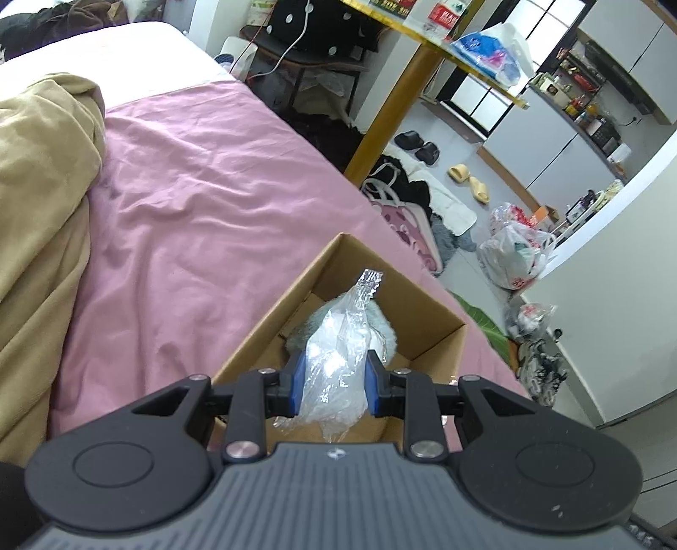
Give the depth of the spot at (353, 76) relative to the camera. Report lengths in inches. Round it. 44 inches
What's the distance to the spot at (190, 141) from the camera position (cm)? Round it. 37 centimetres
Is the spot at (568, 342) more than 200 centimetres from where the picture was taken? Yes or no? no
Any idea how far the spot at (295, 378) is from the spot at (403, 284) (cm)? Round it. 18 centimetres
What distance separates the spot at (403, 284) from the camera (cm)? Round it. 27 centimetres
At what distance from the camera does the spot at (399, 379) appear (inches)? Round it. 4 inches
